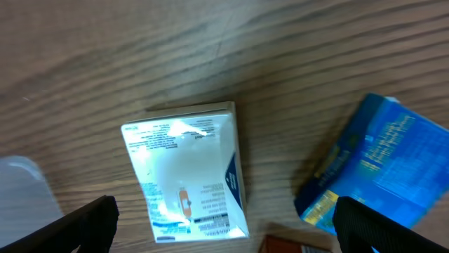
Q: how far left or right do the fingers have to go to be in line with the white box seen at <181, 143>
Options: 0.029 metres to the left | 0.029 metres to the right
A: 0.029 metres to the left
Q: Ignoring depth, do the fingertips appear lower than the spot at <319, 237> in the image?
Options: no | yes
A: no
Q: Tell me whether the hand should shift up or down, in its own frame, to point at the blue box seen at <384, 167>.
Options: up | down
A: down
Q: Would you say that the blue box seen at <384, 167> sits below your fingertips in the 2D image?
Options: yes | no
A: no
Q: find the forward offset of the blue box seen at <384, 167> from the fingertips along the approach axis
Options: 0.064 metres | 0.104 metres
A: 0.064 metres
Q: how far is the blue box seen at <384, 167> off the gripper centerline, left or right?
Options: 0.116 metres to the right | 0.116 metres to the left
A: 0.116 metres to the right
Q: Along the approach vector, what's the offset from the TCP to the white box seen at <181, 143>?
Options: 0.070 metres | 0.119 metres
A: 0.070 metres
